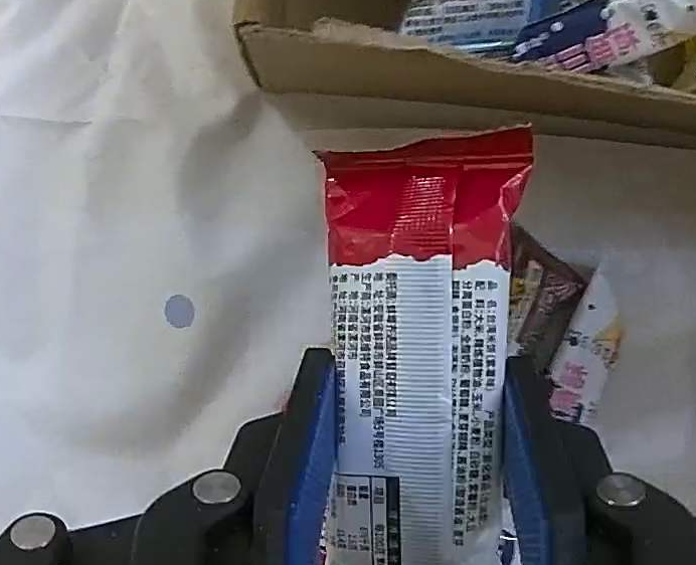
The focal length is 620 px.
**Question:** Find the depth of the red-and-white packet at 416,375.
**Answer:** 11.1 cm

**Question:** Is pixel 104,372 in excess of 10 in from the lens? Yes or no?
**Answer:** no

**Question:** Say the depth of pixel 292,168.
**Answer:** 20.1 cm

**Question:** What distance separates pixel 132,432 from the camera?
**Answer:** 18.5 cm

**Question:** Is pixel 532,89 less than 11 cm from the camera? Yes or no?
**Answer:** no

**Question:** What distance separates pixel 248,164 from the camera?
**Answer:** 19.9 cm

